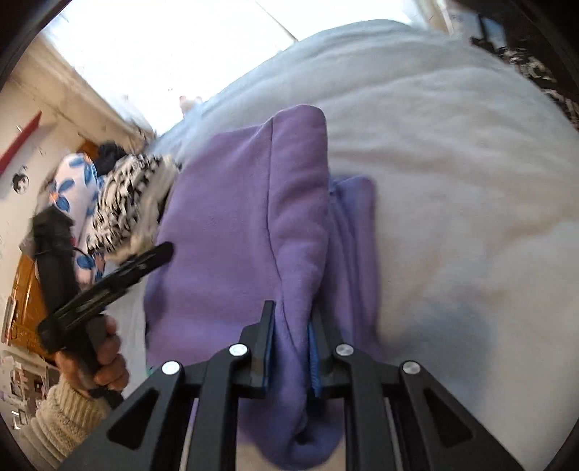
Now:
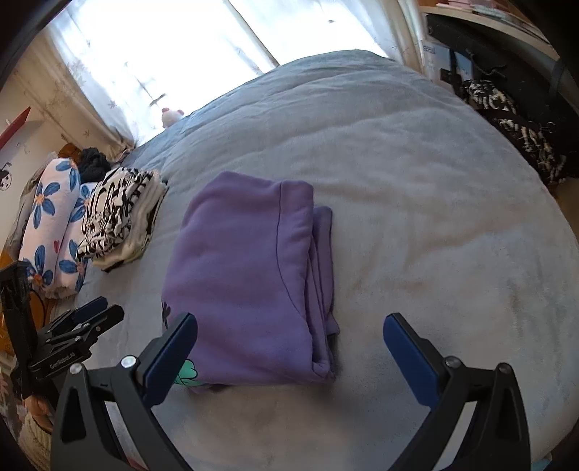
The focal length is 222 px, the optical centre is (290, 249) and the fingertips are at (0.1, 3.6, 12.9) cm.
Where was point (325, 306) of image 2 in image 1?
[366, 322]
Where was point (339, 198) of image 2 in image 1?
[384, 167]
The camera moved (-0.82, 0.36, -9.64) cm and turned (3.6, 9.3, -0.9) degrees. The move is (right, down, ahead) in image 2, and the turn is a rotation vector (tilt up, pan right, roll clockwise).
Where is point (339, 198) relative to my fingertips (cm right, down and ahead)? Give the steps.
Match in image 1: (384, 167)
Lens distortion: too large to triangulate
Depth ≈ 34.2 cm
Right of the camera ≈ 7.9 cm
Down from the camera ≈ -8.2 cm
From the fingertips = (right, down, depth) − fingertips = (7.9, -8.2, 34.2) − (0.1, 3.6, 12.9) = (7.8, -11.8, 21.3) cm
Between the fingers? no
